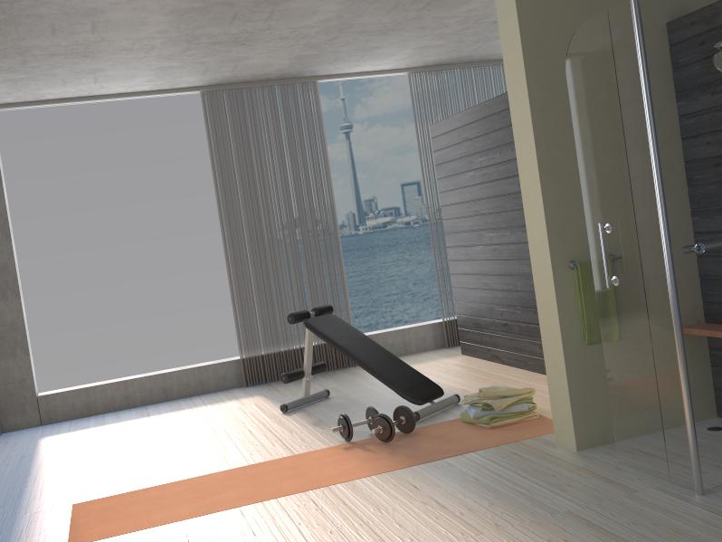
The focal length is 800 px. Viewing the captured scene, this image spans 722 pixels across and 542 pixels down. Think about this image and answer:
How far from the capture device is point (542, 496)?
361 centimetres

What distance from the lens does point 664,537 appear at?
3.02 meters

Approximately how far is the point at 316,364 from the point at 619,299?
3075 millimetres

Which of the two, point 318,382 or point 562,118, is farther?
point 318,382

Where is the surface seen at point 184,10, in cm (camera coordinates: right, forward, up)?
(-108, 484, 159)

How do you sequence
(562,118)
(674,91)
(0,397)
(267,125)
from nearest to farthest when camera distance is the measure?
(674,91)
(562,118)
(0,397)
(267,125)

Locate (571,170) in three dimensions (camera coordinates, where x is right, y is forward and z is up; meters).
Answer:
(1.08, 4.16, 0.52)

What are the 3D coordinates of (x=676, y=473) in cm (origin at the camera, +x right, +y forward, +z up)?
(135, 349, -87)

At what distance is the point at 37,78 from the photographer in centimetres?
595

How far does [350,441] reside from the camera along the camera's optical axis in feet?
16.4

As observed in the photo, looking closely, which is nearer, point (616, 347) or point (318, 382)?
point (616, 347)

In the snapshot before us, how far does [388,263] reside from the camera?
37.3m

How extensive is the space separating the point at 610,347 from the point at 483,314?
10.3 feet

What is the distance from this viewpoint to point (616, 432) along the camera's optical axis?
3.86 meters

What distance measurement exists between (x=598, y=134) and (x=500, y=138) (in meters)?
2.60

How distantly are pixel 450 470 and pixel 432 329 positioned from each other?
12.8 feet

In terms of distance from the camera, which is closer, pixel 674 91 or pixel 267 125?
pixel 674 91

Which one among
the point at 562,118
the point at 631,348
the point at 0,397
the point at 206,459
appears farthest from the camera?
the point at 0,397

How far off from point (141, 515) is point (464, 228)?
12.9ft

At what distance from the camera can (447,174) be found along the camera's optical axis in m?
7.19

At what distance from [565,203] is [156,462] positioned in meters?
2.99

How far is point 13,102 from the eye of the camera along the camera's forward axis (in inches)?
262

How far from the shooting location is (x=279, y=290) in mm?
7451
